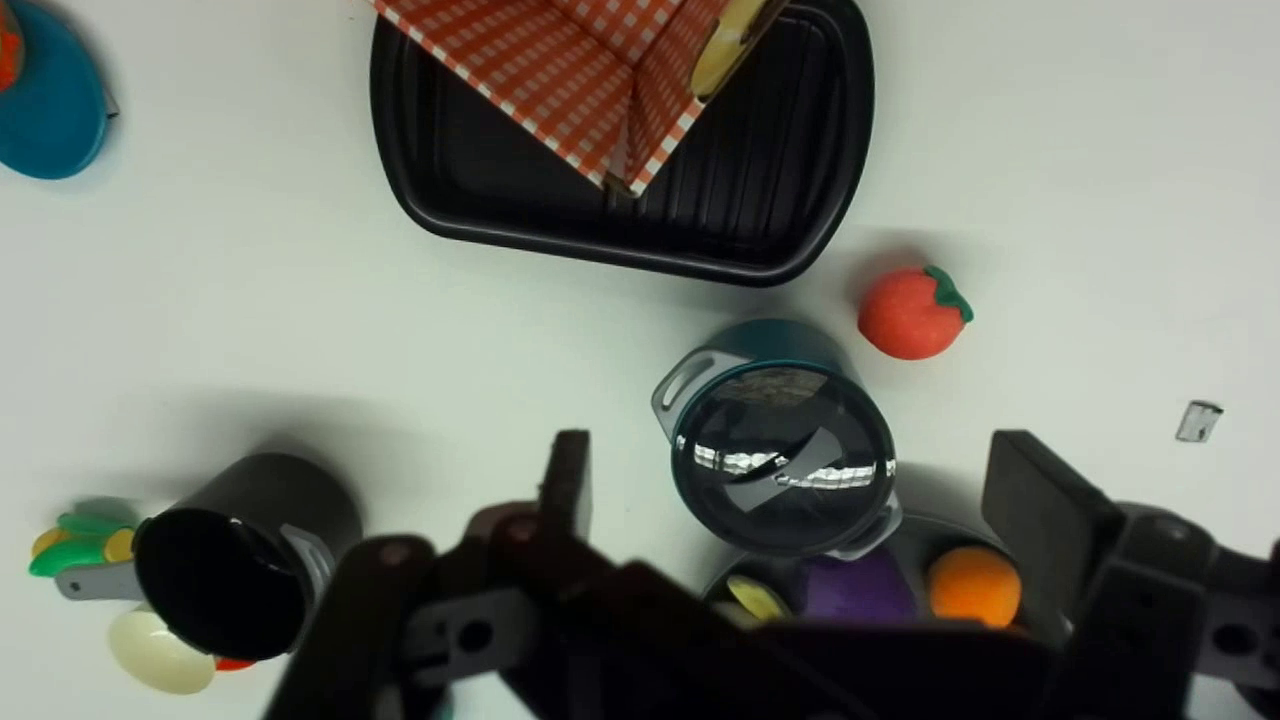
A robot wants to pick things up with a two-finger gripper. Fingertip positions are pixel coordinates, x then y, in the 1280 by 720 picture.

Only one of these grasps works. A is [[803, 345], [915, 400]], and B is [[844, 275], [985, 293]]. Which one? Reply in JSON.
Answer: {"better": "B", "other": "misses"}

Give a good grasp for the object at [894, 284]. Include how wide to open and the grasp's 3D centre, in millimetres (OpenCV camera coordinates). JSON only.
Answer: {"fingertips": [[855, 251], [956, 353]], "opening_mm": 85, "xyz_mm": [148, -33, 412]}

